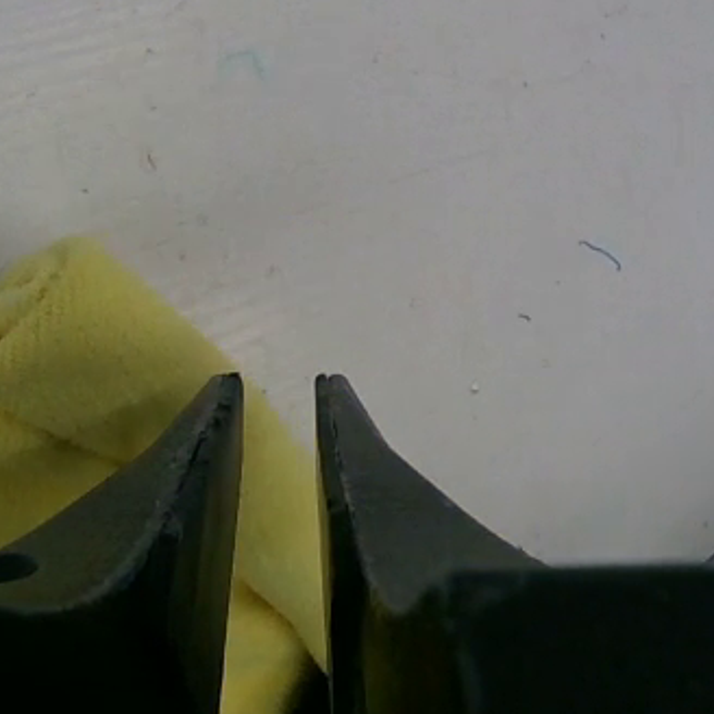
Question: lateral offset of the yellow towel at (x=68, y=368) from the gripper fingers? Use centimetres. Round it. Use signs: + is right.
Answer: -4

